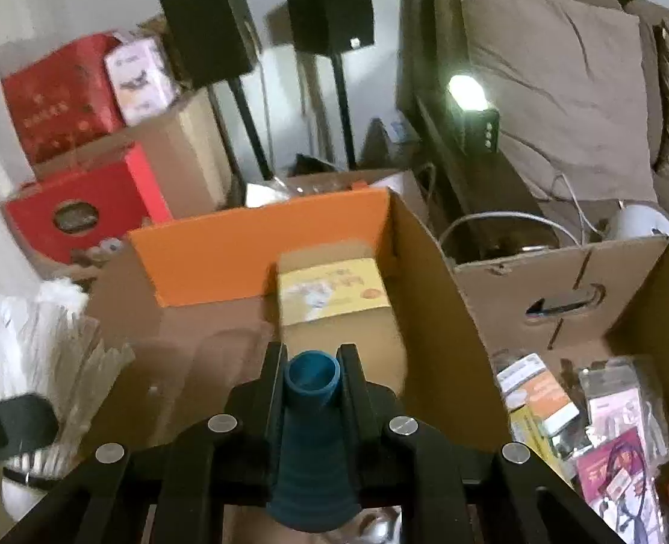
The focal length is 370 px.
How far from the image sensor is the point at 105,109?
555mm

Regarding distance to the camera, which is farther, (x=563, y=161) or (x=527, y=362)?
(x=563, y=161)

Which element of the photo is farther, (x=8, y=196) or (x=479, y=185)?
(x=8, y=196)

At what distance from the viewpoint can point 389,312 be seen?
241 millimetres

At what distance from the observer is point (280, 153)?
1.042 m

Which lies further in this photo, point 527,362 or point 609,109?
point 609,109

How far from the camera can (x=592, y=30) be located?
0.577 metres

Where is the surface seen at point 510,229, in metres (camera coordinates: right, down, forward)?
(0.207, -0.048, 0.400)

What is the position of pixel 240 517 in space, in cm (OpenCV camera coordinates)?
(-5.9, 16.3, 20.0)

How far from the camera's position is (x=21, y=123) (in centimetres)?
49.2

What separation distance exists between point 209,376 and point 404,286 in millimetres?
180

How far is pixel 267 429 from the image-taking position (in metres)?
0.078

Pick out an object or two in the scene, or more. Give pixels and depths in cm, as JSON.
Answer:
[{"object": "small yellow carton", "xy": [332, 291], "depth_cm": 25.8}, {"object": "bright lamp", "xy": [464, 92], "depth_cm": 51.6}]

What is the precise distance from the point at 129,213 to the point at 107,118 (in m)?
0.194

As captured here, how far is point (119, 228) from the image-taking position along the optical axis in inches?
24.23

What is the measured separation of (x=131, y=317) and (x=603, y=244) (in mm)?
414

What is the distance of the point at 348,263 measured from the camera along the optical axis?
27.7 cm

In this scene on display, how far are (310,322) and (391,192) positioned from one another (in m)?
0.123
